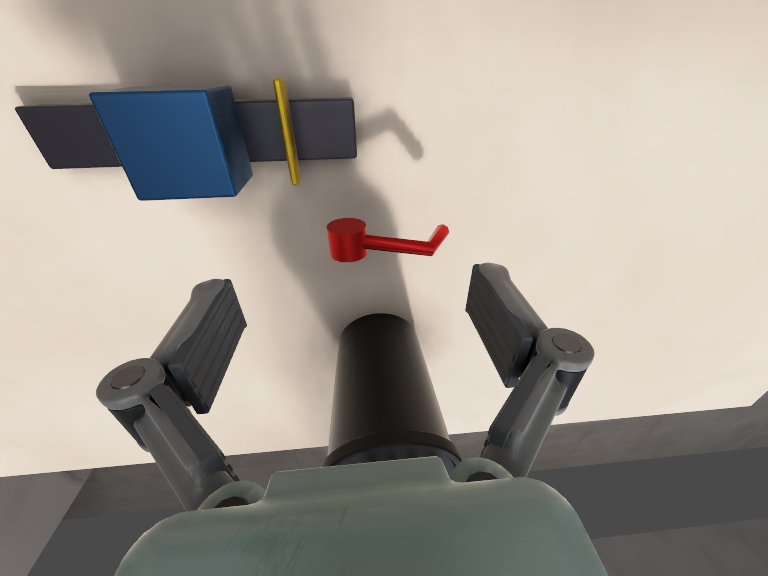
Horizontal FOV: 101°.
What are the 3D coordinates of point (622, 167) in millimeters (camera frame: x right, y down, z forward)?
(190, -96, 255)

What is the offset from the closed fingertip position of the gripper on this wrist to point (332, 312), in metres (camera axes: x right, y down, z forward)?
(-0.039, 0.022, 0.178)

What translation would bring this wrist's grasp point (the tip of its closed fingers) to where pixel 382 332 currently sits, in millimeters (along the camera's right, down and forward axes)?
(10, 38, 158)

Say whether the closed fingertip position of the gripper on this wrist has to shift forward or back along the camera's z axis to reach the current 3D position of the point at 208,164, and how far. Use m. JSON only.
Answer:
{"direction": "forward", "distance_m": 0.040}

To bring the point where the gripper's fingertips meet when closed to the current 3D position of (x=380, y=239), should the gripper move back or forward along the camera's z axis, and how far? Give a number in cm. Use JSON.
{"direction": "forward", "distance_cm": 6.9}

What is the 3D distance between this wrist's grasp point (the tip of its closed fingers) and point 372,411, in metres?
0.12

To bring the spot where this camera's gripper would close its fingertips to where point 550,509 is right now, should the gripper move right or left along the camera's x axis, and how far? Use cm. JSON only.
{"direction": "right", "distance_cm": 3.7}

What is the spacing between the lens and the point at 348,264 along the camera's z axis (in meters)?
0.28

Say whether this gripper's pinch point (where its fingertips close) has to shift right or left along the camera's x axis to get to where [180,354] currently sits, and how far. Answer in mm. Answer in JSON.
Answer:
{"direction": "left", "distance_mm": 48}

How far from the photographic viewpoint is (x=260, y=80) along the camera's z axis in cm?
20.0

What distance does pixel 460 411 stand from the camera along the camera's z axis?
435 mm

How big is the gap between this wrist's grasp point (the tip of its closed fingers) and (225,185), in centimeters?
11.1

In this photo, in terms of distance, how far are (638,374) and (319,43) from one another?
511 millimetres

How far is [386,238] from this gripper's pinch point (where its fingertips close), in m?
0.08

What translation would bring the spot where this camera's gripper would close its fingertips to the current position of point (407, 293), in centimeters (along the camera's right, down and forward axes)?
(3.4, 0.3, 17.3)

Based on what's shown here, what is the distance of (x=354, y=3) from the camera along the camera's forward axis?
0.18 m

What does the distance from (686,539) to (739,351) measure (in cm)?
531.3

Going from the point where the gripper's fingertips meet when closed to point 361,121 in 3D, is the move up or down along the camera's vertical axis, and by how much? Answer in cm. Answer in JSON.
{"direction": "up", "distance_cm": 11.6}

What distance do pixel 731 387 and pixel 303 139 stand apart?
2.148 feet

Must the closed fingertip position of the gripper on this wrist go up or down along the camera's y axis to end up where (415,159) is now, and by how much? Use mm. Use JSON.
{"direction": "up", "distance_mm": 98}
